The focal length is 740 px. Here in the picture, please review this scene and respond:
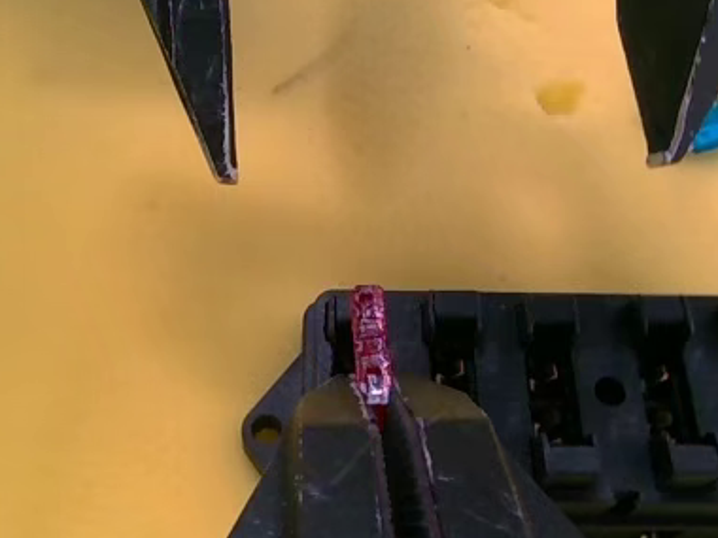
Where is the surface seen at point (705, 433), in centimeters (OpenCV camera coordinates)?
(5.2, 2.5, 11.3)

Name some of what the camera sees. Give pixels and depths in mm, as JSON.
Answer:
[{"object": "red fuse", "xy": [365, 344], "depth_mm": 102}]

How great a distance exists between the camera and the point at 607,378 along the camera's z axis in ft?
0.381

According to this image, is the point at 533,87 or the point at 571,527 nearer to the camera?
the point at 571,527

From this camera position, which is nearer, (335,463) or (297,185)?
(335,463)

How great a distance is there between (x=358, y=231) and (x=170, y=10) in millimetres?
63

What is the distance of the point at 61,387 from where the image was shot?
124mm

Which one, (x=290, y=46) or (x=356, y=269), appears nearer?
(x=356, y=269)

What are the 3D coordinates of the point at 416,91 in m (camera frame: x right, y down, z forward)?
(0.013, -0.042, 0.179)

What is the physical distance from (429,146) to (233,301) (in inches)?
2.37

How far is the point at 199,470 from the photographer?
0.120m

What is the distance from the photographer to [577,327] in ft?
0.390

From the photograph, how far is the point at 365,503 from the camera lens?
0.064m

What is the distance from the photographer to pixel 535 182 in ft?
0.558

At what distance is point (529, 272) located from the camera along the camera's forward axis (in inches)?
6.12

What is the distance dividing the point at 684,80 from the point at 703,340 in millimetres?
41

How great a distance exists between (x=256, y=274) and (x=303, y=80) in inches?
2.18

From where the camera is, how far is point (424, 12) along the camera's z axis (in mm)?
195
